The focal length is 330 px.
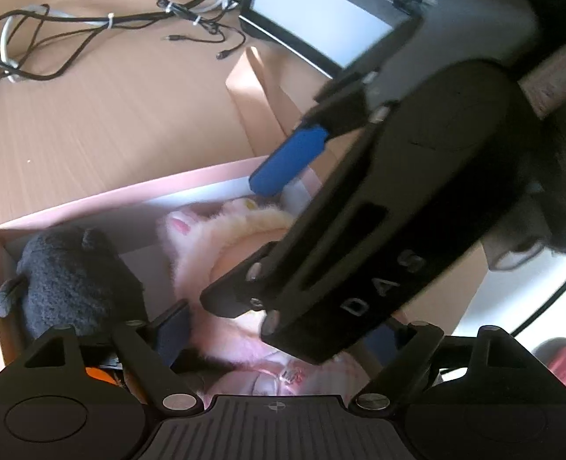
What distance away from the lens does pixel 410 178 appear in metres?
0.06

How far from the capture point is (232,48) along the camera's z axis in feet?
1.30

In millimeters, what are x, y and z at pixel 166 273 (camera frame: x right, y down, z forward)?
(-76, 29, 206)

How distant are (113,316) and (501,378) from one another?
0.467ft

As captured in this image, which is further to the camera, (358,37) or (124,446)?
(358,37)

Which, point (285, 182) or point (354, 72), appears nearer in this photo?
point (354, 72)

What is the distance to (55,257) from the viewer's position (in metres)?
0.12

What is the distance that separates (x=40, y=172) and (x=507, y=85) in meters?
0.30

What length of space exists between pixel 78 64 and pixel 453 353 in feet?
1.43

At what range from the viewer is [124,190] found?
164mm

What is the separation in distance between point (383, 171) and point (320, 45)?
0.38 metres

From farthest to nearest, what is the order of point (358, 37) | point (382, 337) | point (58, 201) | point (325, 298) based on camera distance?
point (358, 37) > point (58, 201) > point (382, 337) > point (325, 298)

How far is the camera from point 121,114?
27.7 cm

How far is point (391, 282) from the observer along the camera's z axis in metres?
0.06

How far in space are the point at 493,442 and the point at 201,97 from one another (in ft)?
1.17

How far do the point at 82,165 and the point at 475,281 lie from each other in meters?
0.39

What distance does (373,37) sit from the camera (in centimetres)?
31.8

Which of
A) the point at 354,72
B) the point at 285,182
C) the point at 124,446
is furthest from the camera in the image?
the point at 285,182

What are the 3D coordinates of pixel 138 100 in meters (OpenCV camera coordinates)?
(-0.148, -0.132, 0.293)

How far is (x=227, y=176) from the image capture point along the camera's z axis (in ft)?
0.65

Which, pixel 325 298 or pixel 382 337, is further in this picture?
pixel 382 337

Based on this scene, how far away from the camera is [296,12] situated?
370 mm

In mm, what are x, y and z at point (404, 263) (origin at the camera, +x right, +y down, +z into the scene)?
(24, 7, 61)
